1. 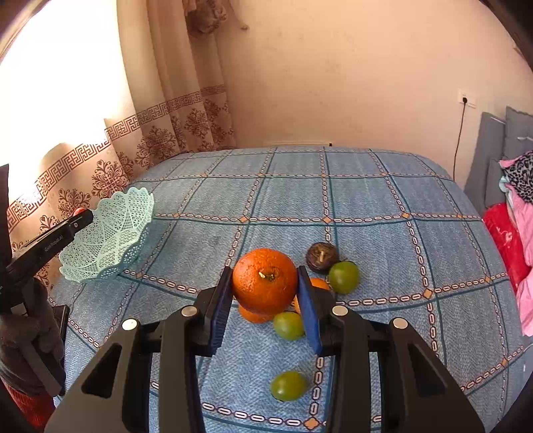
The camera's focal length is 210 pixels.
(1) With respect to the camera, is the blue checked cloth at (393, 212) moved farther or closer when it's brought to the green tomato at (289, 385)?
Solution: closer
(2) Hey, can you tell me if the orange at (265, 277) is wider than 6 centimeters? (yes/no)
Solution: no
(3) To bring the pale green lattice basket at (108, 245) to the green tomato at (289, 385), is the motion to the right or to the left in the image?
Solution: right
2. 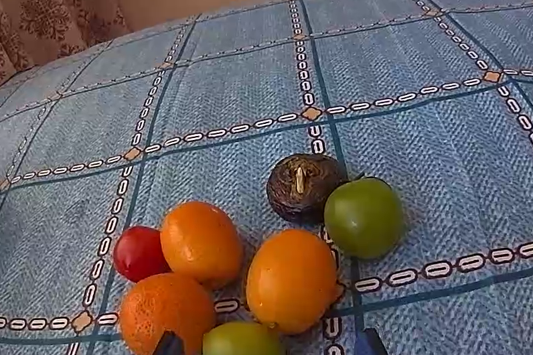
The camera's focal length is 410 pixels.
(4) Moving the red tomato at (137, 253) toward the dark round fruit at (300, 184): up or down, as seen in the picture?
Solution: up
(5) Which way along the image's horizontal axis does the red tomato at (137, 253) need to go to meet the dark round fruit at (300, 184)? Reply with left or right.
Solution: right
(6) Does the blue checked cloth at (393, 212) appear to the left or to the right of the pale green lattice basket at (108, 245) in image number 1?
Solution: right
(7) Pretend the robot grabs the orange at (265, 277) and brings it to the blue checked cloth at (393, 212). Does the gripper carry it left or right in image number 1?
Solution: right
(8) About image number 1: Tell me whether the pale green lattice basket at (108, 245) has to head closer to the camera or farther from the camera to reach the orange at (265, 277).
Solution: closer
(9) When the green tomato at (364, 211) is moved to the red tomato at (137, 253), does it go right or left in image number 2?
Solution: left
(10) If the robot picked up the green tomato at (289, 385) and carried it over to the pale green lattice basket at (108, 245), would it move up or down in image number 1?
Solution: up
